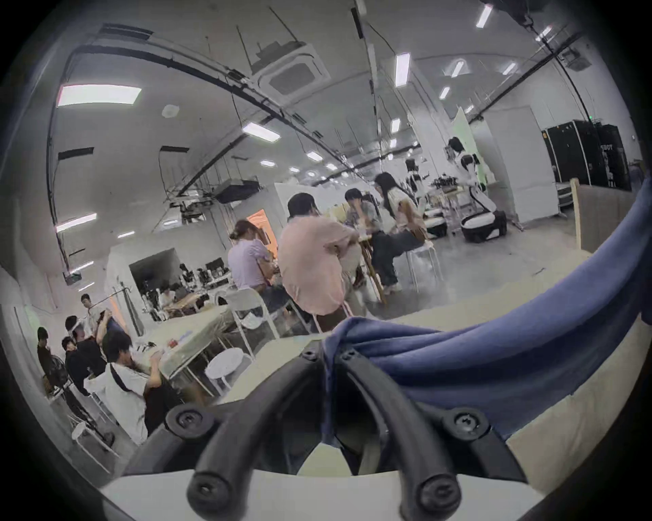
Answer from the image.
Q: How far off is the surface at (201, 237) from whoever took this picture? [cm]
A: About 623.5 cm.
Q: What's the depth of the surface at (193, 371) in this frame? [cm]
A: About 120.2 cm.
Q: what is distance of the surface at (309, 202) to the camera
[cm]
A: About 135.8 cm.
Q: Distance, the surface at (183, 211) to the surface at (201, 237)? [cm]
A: About 119.2 cm.
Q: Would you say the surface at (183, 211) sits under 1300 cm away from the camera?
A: Yes.
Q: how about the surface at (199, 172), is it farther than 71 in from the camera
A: Yes.
